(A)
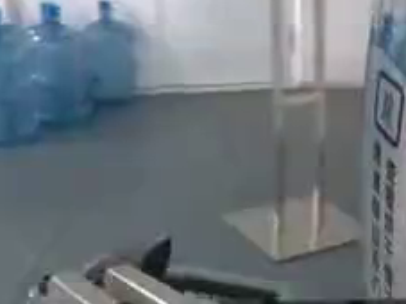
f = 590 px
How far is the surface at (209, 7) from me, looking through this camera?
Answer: Roughly 3.3 metres.
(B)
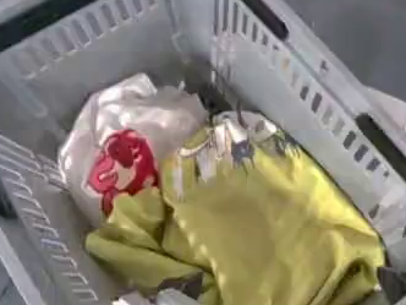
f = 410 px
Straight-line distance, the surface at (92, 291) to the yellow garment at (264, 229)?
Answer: Roughly 0.2 metres.
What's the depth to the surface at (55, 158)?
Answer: Roughly 0.5 metres.
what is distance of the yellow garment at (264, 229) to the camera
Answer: Roughly 0.4 metres.
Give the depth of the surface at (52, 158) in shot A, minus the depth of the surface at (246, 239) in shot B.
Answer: 1.8 metres.
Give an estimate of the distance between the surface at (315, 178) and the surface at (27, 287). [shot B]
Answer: Roughly 0.3 metres.
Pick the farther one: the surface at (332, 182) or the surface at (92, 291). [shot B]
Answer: The surface at (332, 182).
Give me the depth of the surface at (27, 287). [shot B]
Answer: Roughly 0.3 metres.
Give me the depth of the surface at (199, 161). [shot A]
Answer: Roughly 2.2 metres.
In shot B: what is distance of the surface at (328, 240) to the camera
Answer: Roughly 0.4 metres.
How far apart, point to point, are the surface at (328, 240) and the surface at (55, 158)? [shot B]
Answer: Roughly 0.3 metres.
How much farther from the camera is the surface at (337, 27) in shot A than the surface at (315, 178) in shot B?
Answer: 2.8 metres.
